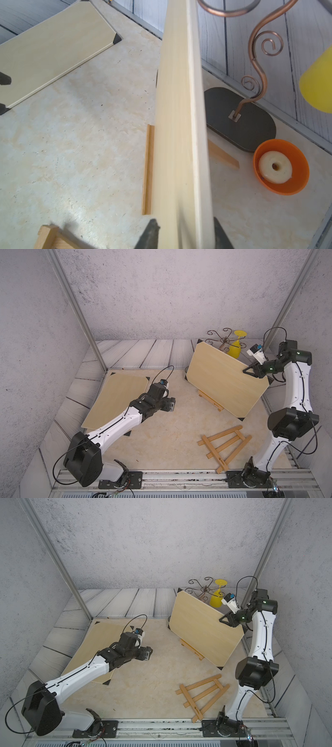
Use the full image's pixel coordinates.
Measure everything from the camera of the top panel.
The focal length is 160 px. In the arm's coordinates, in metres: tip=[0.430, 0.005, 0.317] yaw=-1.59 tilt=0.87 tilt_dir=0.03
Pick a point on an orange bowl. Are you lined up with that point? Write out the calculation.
Orange bowl: pixel (299, 175)
Going straight down, the gripper lands at: (192, 207)
Error right in the picture ≈ 0.229 m
Error up in the picture ≈ 0.060 m
Picture right, in the arm's axes = (cos(yaw), sin(yaw)) = (cos(-1.59), sin(-1.59)) = (-0.019, -1.000)
Picture up, in the arm's axes = (-sin(yaw), cos(yaw)) = (1.000, -0.019)
Move = error right × picture right + error up × picture up = 0.229 × (-0.019, -1.000) + 0.060 × (1.000, -0.019) = (0.056, -0.230) m
Target = tip + move = (0.430, 0.005) + (0.056, -0.230) = (0.486, -0.225) m
Distance to move = √(0.056² + (-0.230)²) = 0.237 m
Lined up (within 0.02 m)? 0.237 ≥ 0.02, so no
